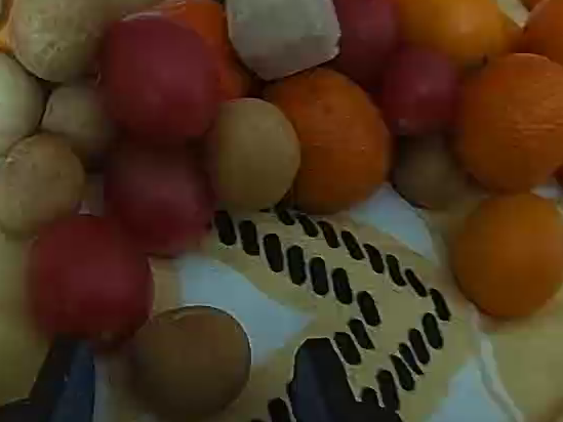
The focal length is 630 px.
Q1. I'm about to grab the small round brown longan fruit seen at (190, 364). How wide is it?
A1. Something like 1.0 in.

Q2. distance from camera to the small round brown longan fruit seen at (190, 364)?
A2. Close to 4.4 in.

